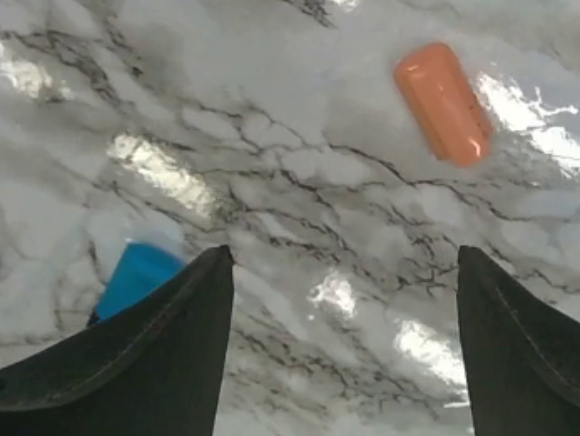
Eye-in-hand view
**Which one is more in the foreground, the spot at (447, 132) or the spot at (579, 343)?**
The spot at (579, 343)

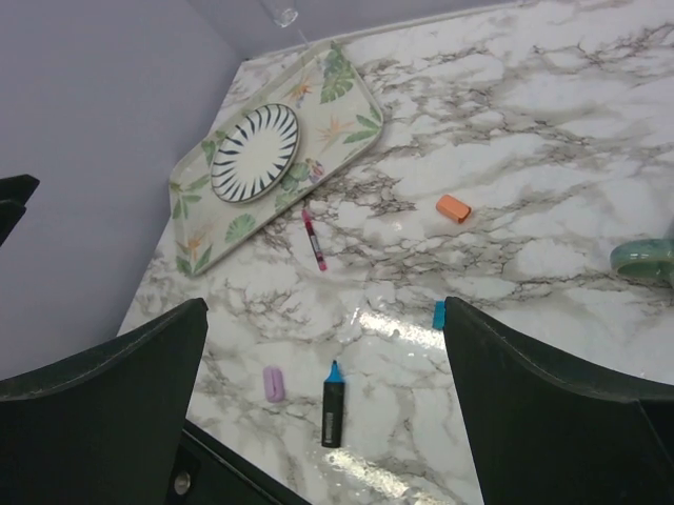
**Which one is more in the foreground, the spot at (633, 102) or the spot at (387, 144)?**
The spot at (633, 102)

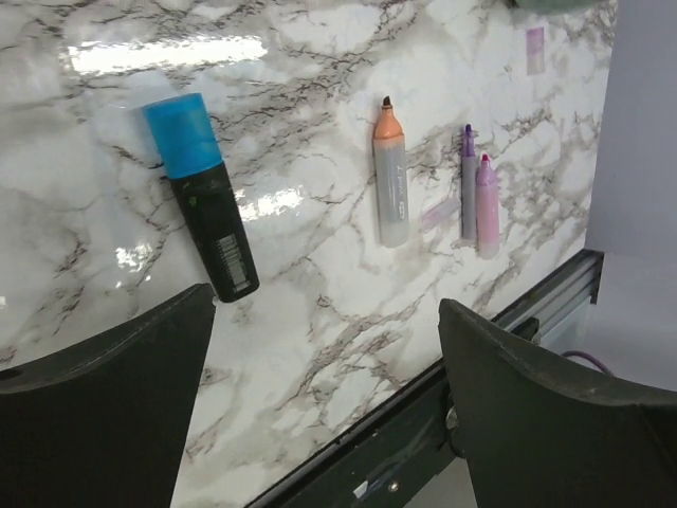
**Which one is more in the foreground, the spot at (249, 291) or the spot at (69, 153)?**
The spot at (69, 153)

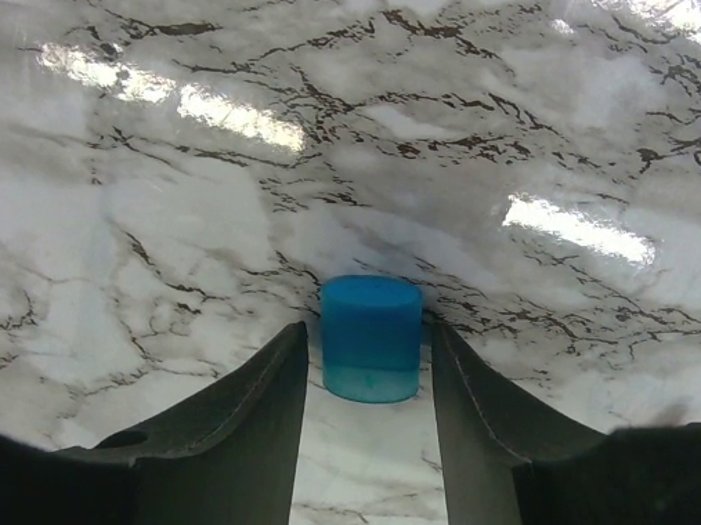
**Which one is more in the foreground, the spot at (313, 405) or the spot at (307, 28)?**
The spot at (307, 28)

